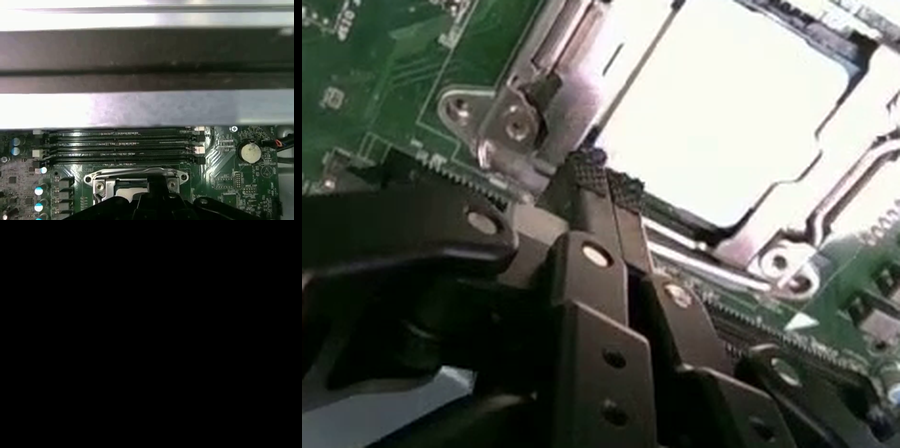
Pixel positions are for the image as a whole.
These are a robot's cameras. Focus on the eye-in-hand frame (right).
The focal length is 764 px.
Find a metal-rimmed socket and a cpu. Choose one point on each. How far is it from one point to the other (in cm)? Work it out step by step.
Metal-rimmed socket: at (554, 46), depth ≈ 15.3 cm
Cpu: at (726, 115), depth ≈ 15.7 cm
Difference in the image plane ≈ 3.8 cm
Depth difference = 15.7 − 15.3 = 0.4 cm
Total distance = √(difference in the image plane² + depth difference²) = √(3.8² + 0.4²) = 3.8 cm
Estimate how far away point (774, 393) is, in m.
0.112
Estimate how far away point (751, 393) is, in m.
0.100
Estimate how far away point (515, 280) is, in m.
0.112
